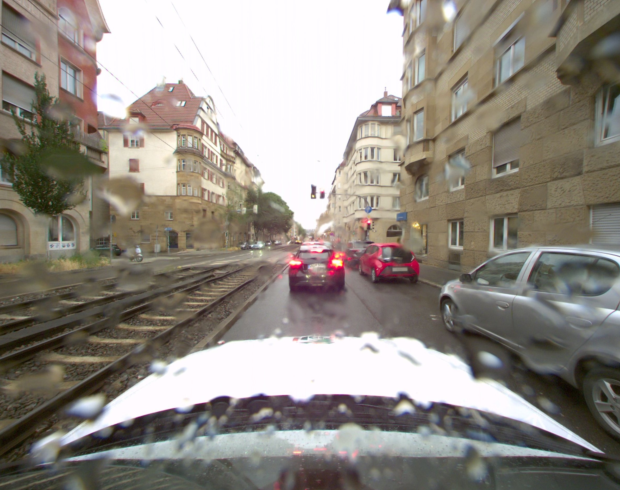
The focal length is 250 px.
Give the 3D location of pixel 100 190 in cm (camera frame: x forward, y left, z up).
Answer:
(3652, 3047, 778)

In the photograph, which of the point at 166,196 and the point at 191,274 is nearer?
the point at 191,274

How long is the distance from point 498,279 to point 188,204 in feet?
120

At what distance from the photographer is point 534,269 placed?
2856 mm

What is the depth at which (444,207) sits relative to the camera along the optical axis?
12.8 metres

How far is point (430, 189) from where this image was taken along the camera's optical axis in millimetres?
14356

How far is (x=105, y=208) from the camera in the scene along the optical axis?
37.4 meters

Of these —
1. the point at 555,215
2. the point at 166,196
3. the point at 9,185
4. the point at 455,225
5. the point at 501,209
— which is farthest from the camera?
the point at 166,196

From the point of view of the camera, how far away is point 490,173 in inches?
380

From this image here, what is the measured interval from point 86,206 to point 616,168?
85.9ft

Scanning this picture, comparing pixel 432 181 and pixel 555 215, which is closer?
pixel 555 215

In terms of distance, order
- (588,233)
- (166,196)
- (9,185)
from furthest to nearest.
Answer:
(166,196) → (9,185) → (588,233)

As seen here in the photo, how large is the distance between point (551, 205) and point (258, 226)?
53973 mm

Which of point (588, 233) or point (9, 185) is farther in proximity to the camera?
point (9, 185)

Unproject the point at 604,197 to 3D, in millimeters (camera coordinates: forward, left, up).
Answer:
(5828, -6809, 1094)

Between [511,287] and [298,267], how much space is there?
548cm

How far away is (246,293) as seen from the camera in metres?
7.71

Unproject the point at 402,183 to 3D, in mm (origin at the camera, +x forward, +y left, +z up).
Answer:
(18713, -6904, 4555)

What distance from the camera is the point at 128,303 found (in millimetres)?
6159

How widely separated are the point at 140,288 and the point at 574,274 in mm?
10870

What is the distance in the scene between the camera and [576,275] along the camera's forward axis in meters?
2.35

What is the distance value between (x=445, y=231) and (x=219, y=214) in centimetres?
3332

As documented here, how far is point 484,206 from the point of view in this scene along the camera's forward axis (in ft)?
32.5
